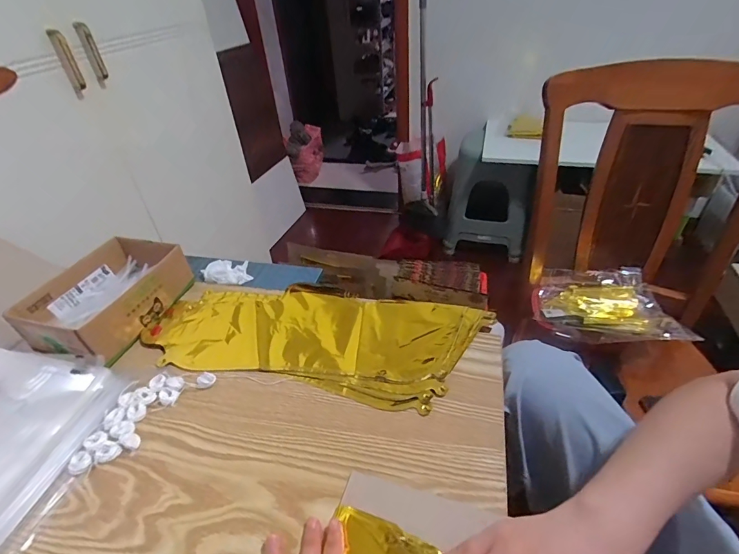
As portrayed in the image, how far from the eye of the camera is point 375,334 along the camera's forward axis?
49.9 centimetres

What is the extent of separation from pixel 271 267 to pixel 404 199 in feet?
5.071

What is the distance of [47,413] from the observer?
0.432 metres

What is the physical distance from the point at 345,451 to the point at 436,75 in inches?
71.71

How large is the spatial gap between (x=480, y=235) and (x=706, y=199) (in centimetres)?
126.1

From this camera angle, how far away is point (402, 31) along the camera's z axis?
1.639m

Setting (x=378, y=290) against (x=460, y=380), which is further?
(x=378, y=290)

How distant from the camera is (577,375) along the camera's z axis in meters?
0.455

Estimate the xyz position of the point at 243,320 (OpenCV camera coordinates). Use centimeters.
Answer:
(-17.3, 6.0, 53.9)

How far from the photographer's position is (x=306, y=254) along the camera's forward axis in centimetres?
84.4

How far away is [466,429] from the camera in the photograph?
0.399 meters

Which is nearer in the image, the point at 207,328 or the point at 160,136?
the point at 207,328

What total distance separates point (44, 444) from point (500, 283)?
5.322 ft

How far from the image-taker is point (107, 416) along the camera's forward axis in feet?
1.398

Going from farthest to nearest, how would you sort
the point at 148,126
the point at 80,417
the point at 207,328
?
the point at 148,126
the point at 207,328
the point at 80,417

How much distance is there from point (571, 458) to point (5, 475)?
56.9 cm

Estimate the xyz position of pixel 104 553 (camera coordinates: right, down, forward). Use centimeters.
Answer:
(-22.3, 23.3, 33.0)

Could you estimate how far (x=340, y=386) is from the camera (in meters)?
0.449

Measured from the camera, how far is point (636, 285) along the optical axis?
3.133 feet

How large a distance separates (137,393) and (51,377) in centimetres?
12.0

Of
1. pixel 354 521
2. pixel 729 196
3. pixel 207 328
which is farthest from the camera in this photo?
pixel 729 196

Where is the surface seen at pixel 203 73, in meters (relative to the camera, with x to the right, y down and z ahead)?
(-0.538, -0.661, 1.268)

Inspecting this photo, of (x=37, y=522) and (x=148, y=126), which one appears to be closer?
(x=37, y=522)
